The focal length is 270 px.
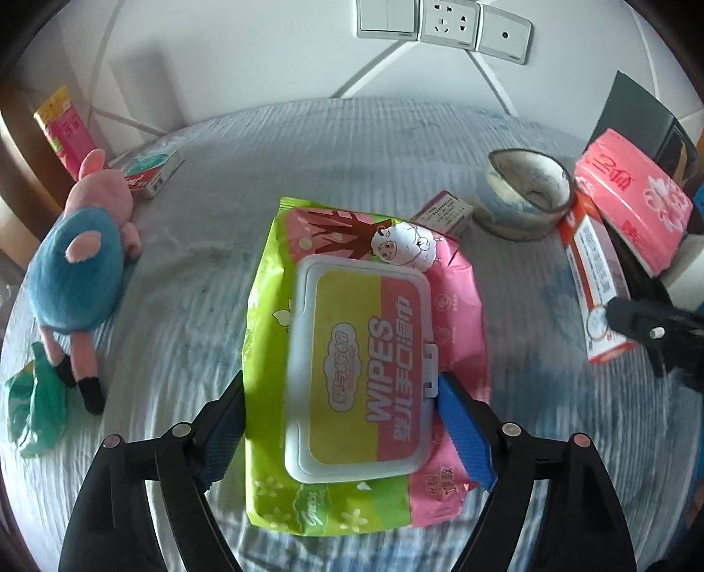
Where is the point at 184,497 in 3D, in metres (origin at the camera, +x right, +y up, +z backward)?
(-0.039, -0.048, -0.044)

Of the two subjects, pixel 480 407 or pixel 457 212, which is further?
pixel 457 212

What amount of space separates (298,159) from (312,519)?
26.6 centimetres

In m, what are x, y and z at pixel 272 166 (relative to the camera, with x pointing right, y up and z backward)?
(-0.071, 0.125, -0.228)

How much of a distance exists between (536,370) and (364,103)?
0.352m

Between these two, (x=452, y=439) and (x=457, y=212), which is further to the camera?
(x=457, y=212)

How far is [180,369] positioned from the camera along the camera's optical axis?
143 mm

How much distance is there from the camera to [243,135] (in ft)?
0.876

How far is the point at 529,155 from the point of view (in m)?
0.173

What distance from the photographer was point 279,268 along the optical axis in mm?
104

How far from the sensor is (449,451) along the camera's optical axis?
0.311ft

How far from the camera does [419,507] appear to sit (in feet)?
0.279

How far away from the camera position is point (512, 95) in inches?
10.80

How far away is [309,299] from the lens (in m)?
0.100

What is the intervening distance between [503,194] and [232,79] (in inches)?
15.20

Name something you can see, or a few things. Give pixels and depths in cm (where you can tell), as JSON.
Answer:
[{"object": "wipes pack", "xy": [352, 365], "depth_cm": 9.6}, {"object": "plush pig", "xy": [84, 264]}, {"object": "striped cloth", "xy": [185, 308], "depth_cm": 16.2}, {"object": "ceramic bowl", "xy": [526, 194]}]

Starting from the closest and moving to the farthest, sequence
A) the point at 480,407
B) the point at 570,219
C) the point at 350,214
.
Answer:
the point at 480,407 → the point at 350,214 → the point at 570,219

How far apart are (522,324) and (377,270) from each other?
10.9cm
